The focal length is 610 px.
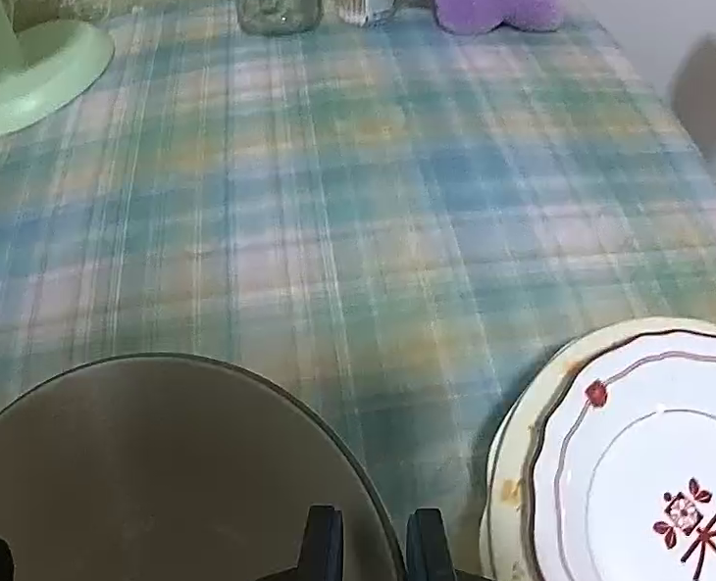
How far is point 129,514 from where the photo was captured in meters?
0.15

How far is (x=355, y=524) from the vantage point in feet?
0.38

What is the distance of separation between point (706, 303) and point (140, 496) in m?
0.33

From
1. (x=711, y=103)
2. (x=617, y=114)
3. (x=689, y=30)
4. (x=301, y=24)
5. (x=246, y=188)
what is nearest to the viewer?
(x=246, y=188)

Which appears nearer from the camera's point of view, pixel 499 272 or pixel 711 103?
pixel 499 272

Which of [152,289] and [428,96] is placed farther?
[428,96]

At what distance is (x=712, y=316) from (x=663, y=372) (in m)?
0.11

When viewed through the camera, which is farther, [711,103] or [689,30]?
[711,103]

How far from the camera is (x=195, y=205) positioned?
14.93 inches

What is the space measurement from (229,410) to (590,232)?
0.29 m

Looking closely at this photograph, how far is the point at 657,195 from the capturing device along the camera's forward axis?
1.266 ft

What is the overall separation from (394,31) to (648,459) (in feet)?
1.36

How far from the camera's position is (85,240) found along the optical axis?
366 millimetres

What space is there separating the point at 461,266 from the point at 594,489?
152 mm

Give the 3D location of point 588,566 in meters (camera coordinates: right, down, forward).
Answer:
(0.092, 0.107, 0.208)

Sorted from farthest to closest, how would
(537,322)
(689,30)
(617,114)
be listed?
(689,30), (617,114), (537,322)

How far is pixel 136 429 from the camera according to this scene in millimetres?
148

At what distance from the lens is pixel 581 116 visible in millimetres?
434

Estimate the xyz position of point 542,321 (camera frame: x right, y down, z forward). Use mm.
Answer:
(102, 16, 323)

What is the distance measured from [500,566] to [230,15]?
0.53 meters

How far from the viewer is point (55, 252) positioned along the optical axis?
0.36 metres

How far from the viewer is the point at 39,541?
13.9cm

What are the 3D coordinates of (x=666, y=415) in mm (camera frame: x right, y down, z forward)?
(147, 56, 256)
